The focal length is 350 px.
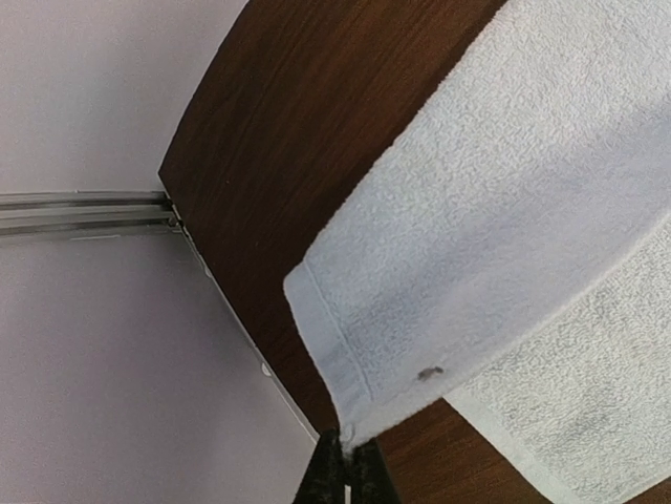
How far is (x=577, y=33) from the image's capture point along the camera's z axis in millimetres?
107

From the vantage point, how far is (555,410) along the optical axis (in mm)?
131

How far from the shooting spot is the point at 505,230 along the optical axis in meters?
0.137

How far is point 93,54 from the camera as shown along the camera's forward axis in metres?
0.174

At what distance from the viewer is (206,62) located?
239 mm

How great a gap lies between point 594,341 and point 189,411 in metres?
0.260

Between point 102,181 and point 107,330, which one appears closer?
point 107,330

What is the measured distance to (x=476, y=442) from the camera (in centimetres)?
15.6

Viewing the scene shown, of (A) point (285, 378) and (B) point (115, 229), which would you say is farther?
(B) point (115, 229)

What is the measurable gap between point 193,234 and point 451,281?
205mm

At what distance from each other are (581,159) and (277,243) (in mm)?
170

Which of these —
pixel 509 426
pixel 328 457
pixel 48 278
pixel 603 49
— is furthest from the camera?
pixel 48 278

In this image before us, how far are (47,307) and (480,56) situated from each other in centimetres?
32.1

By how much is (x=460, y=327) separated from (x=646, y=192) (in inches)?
3.91

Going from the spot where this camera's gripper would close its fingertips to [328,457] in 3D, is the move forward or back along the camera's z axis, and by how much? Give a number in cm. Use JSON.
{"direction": "back", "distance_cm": 1.8}

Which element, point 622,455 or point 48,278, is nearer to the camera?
point 622,455

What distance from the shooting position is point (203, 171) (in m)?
0.250

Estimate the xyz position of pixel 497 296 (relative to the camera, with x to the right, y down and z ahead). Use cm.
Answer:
(6.5, 1.4, 13.9)

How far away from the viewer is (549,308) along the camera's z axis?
12.6 centimetres

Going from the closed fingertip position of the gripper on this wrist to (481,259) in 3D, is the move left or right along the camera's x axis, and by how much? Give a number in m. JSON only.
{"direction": "right", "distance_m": 0.058}

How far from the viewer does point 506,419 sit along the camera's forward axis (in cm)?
14.5

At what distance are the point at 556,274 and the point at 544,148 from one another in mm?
52

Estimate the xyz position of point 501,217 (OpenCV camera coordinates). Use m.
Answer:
(0.066, -0.019, 0.138)

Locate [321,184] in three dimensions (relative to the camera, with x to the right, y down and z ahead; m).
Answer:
(-0.013, -0.043, 0.191)

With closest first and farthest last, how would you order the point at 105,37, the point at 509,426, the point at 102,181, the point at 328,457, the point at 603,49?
the point at 328,457
the point at 603,49
the point at 509,426
the point at 105,37
the point at 102,181

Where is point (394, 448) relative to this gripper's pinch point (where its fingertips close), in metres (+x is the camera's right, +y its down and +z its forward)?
(0.028, 0.054, 0.090)

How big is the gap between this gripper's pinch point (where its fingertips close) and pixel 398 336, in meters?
0.077
